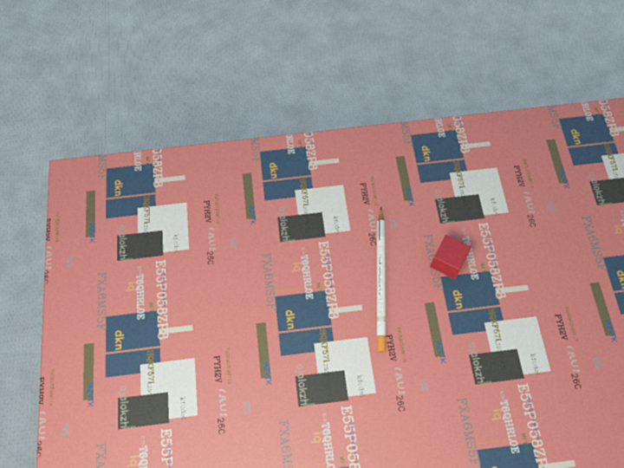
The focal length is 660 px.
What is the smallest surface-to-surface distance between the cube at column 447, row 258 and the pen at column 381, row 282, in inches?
1.7 inches.
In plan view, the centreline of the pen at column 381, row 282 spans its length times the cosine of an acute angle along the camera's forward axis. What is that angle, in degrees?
4°.
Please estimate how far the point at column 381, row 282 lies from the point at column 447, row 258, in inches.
2.6 inches.
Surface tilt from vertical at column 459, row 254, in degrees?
90°.
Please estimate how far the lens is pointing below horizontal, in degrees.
67°.
